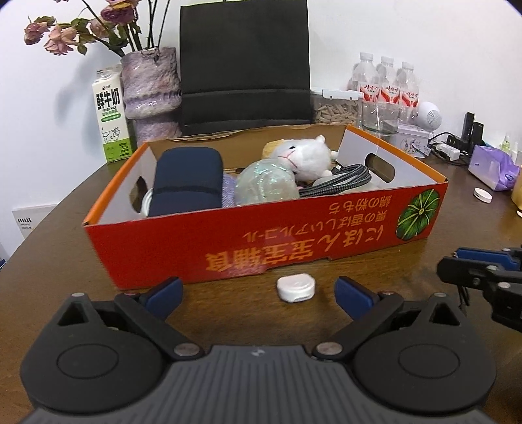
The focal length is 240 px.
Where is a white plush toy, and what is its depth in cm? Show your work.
Location: (307, 157)
Opposite edges: (297, 139), (301, 182)
Size in the image = √((301 − 297)² + (182 − 139)²) = 43 px
True size ≈ 4.8 cm
Distance = focal length × true size ÷ size in the image = 240 × 4.8 ÷ 43 = 26.8 cm
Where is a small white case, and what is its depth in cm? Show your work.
Location: (296, 287)
Opposite edges: (277, 291), (315, 285)
Size in the image = √((315 − 277)² + (291 − 285)²) = 38 px
True size ≈ 2.8 cm
Distance = focal length × true size ÷ size in the image = 240 × 2.8 ÷ 38 = 17.7 cm
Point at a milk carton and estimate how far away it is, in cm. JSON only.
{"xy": [111, 117], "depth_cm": 44.8}
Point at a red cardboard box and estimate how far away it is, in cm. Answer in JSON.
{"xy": [261, 241], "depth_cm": 17.6}
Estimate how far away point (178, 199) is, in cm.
20.8
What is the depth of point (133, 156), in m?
0.263
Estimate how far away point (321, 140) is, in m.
0.261
